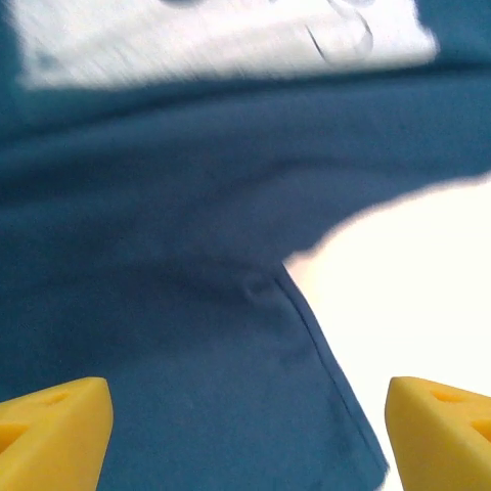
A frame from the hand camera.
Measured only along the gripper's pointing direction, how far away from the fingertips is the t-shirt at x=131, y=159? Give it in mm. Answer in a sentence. The axial distance from the jaws to the t-shirt at x=131, y=159 is 81mm.
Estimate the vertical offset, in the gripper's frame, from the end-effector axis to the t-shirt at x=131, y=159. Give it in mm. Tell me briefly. Move the gripper 36mm up.
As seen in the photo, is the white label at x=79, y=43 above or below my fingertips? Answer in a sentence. In the photo, the white label at x=79, y=43 is above the fingertips.
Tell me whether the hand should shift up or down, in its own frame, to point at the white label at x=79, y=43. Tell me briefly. Move up.
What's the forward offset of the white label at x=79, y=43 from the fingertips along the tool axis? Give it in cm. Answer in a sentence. In the pointing direction, the distance still to close between the jaws and the white label at x=79, y=43 is 10.0cm.
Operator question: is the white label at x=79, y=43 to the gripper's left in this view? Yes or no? yes
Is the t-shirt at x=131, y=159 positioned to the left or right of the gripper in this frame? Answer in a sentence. To grasp the t-shirt at x=131, y=159, the jaws have to slide left.
